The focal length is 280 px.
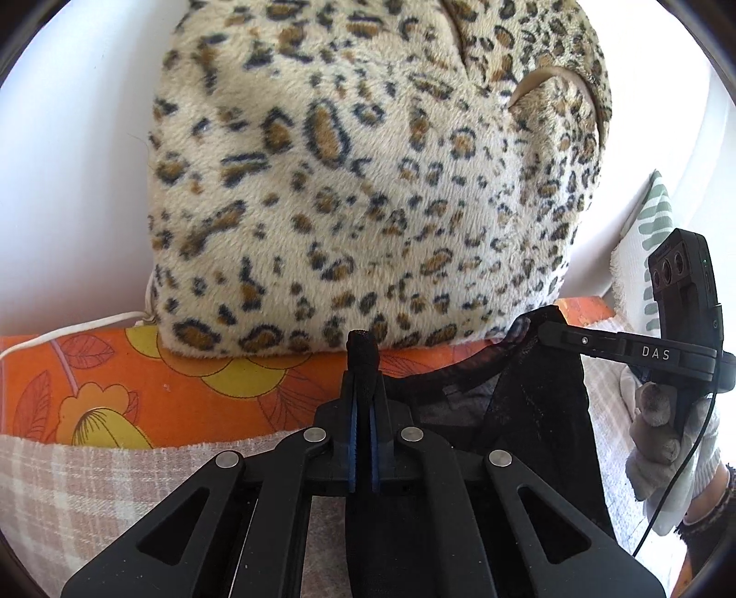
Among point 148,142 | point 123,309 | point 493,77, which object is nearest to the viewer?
point 148,142

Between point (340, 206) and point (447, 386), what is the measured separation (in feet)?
0.45

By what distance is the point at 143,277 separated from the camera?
6.21 inches

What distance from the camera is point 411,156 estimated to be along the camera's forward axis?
137 mm

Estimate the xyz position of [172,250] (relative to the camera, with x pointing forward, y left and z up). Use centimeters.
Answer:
(11.7, 9.6, 2.7)

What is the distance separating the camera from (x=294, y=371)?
0.17 meters

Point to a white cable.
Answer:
(72, 329)

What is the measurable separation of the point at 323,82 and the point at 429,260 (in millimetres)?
123

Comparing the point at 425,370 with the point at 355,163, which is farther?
the point at 425,370

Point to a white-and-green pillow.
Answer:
[644, 248]

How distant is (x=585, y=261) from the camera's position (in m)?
0.51

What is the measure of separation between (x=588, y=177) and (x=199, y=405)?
0.36 meters

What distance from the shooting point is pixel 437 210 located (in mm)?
162

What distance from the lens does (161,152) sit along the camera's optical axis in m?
0.09

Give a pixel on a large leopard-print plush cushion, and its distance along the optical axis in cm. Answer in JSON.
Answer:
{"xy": [368, 184], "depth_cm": 13.7}

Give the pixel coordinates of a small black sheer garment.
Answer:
(538, 414)

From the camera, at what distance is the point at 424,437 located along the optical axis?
6.7cm

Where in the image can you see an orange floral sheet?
(115, 386)

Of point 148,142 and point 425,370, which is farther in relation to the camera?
point 425,370

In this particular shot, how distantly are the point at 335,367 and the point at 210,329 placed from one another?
8.4 centimetres

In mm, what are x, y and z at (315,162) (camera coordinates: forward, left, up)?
(122, 23, 68)

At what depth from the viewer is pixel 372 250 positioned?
0.518 feet
